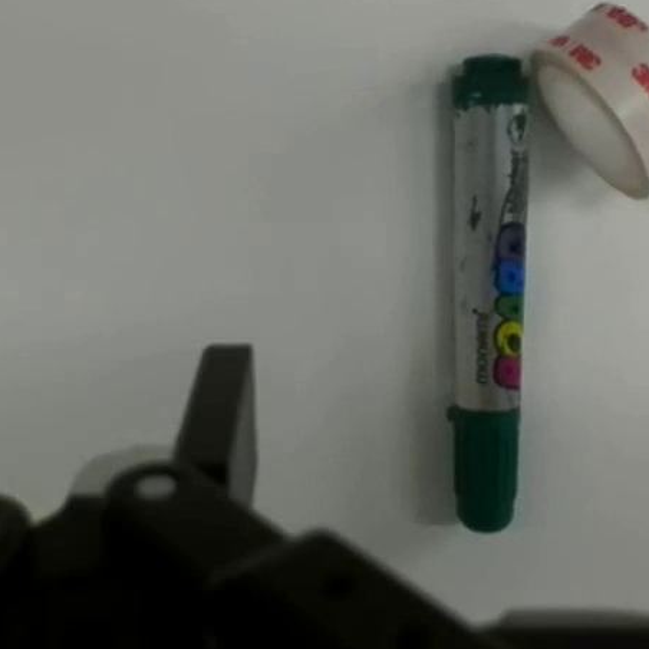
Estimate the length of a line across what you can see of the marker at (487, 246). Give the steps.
Physical size ≈ 12.0 cm
Endpoints: (485, 532), (490, 56)
Size in the image = √((490 - 485)² + (532 - 56)²) = 476 px
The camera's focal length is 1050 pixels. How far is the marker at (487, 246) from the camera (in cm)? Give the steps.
Distance from the camera = focal length · physical size / size in the image = 1050 · 12.0 / 476 = 26.5 cm
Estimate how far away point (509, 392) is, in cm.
26.1
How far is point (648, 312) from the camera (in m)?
0.282
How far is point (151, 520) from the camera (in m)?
0.110
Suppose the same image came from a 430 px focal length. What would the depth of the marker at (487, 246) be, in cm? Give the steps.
Distance from the camera = focal length · physical size / size in the image = 430 · 12.0 / 476 = 10.8 cm
